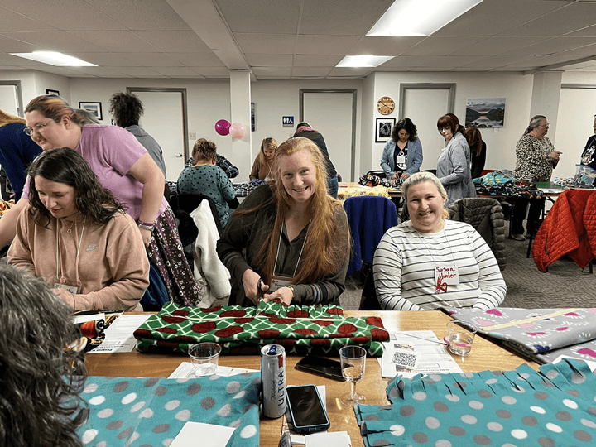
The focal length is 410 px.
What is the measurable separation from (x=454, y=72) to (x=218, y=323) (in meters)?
8.45

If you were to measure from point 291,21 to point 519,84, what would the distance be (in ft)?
20.1

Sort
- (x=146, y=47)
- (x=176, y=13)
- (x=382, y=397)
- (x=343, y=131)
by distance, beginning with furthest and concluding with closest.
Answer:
(x=343, y=131) → (x=146, y=47) → (x=176, y=13) → (x=382, y=397)

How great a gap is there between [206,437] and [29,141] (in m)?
2.28

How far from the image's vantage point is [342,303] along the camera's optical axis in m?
3.83

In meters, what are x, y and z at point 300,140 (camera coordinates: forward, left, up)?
(1.87, -0.01, 0.38)

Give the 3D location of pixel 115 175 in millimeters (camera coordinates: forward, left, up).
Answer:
(2160, 959, 250)

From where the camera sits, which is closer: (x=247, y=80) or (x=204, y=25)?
(x=204, y=25)

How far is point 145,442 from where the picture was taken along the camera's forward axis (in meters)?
0.84

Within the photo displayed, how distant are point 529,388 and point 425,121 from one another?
821 centimetres

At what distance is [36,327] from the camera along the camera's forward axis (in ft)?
1.56

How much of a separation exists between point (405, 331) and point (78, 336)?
1.14 meters

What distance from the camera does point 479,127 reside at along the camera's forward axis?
860 cm

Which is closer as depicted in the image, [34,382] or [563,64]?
[34,382]

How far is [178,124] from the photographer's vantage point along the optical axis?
9.53 m

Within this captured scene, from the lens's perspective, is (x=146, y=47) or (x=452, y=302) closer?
(x=452, y=302)

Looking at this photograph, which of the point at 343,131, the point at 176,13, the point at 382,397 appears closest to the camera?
the point at 382,397

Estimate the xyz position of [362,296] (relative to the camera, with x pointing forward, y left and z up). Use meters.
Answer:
(2.16, -0.34, -0.38)

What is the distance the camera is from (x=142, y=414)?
36.1 inches

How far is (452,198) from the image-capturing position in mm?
4789

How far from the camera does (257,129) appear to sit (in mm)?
9680

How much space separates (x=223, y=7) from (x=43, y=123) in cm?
272

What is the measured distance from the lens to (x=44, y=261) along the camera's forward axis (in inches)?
69.0
